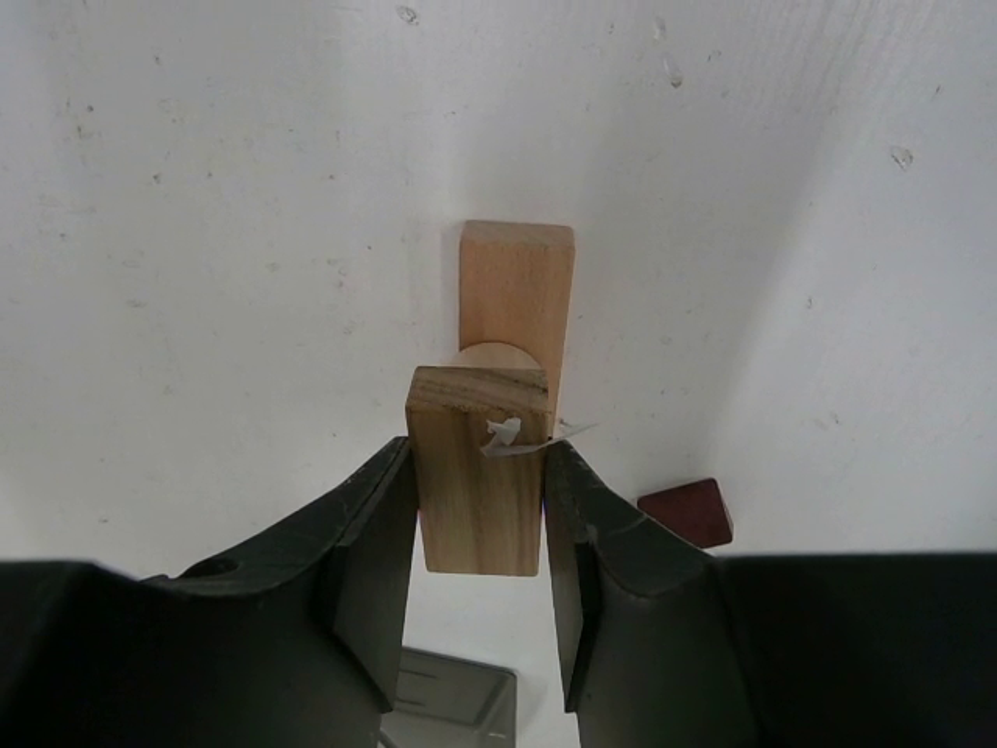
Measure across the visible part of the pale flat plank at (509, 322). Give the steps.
True size ~ 2.9 cm
Opposite edges: (461, 319), (566, 326)
Size in pixels = sqrt((566 - 461)**2 + (326 - 319)**2) = 105 px
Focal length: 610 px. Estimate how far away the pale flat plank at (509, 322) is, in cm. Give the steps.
Distance = focal length * true size / size in pixels = 610 * 2.9 / 105 = 16.8 cm
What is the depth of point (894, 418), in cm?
19.6
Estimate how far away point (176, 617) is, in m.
0.044
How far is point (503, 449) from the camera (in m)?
0.128
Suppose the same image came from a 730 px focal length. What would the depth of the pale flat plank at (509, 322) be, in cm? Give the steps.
Distance = focal length * true size / size in pixels = 730 * 2.9 / 105 = 20.2 cm
